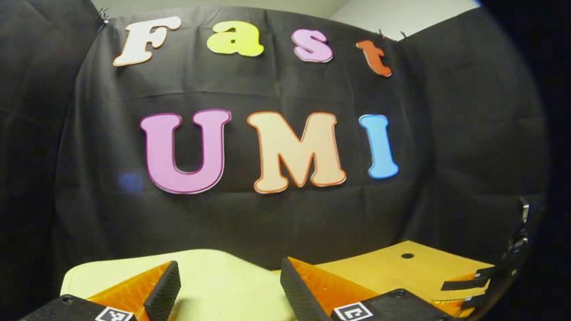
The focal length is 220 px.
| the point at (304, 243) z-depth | 70 centimetres |
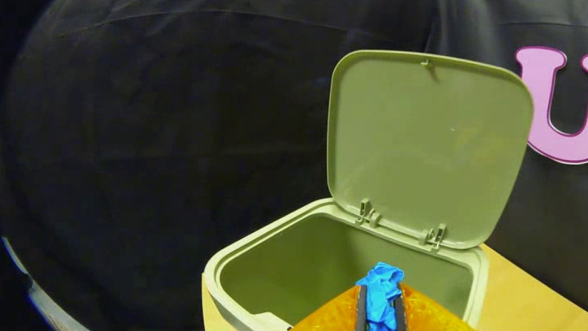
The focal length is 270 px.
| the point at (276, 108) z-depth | 72 centimetres |
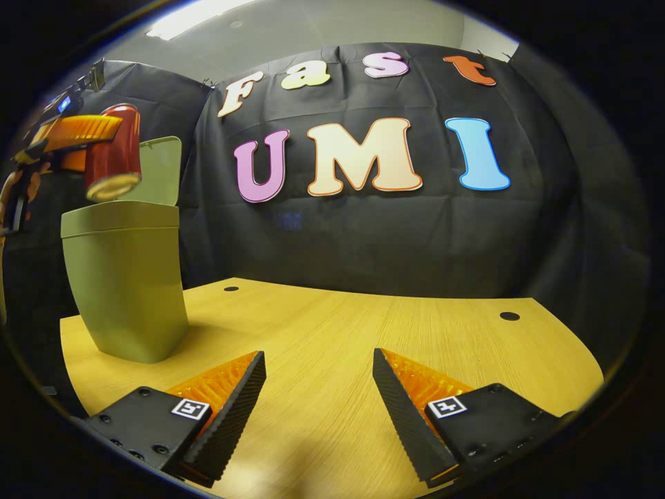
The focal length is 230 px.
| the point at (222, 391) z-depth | 8 centimetres |
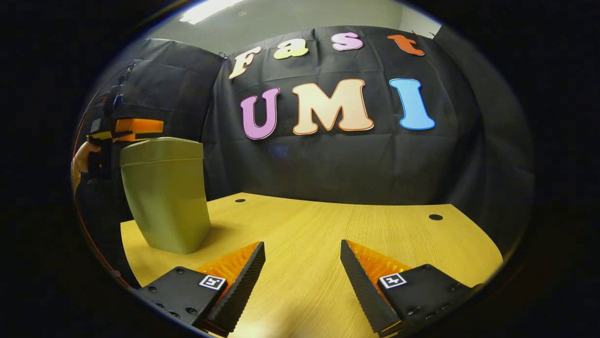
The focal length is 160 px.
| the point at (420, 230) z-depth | 30 centimetres |
